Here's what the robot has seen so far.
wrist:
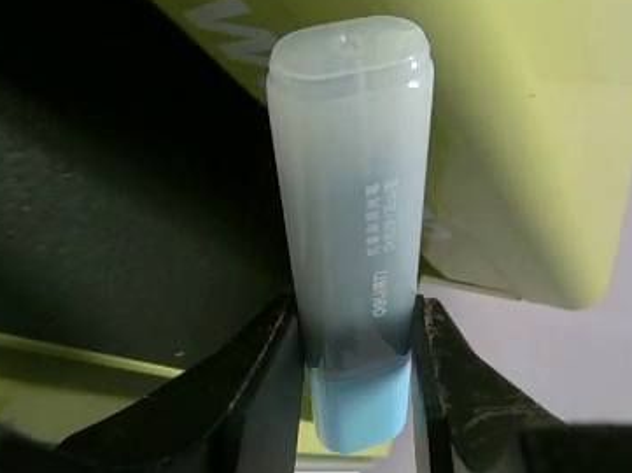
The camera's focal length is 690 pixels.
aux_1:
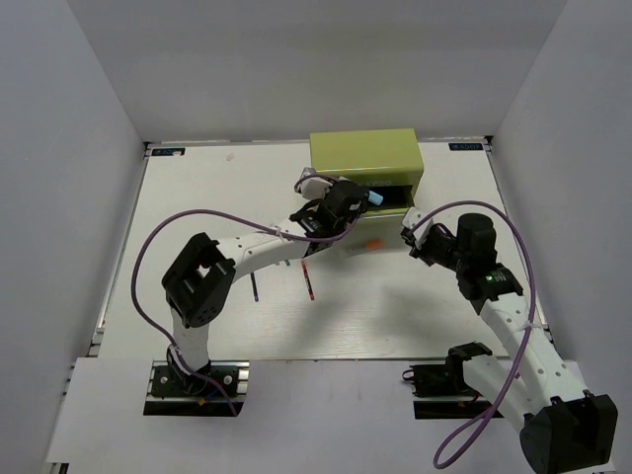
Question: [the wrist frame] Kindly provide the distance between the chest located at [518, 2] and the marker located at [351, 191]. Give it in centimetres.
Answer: around 5.4 cm

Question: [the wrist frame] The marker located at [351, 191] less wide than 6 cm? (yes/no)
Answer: yes

